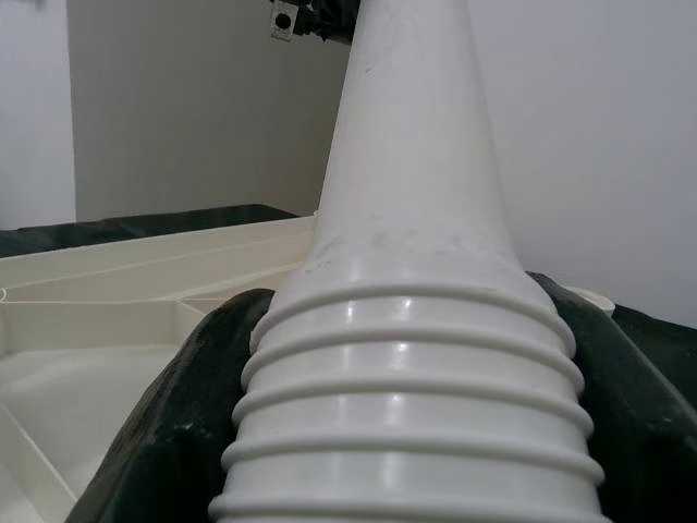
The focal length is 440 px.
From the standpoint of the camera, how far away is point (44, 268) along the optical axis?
0.832 feet

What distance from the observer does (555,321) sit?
0.062 m

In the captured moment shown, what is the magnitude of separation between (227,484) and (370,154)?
0.055 meters

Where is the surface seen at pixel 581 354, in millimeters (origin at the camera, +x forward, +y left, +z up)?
(67, -35, -15)

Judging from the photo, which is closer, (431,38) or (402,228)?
(402,228)

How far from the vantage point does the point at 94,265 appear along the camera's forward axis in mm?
282

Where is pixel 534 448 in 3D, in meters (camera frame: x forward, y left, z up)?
(0.056, -0.024, -0.025)

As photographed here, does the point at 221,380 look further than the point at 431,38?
No

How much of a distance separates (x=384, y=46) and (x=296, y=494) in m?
0.087

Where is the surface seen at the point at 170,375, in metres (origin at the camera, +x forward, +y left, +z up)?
(0.064, 0.026, -0.018)

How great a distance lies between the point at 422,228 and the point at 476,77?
4.8cm

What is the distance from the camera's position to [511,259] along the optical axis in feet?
0.219

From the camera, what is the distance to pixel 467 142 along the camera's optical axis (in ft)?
0.254

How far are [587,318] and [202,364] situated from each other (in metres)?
0.060

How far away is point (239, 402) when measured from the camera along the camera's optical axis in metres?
0.061

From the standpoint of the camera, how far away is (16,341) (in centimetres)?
21.6

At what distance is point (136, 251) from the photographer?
1.027ft

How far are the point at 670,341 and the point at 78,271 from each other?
492 millimetres

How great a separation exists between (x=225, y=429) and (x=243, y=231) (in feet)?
1.153

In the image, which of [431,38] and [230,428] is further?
[431,38]

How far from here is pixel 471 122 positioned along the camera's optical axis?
8.2 centimetres
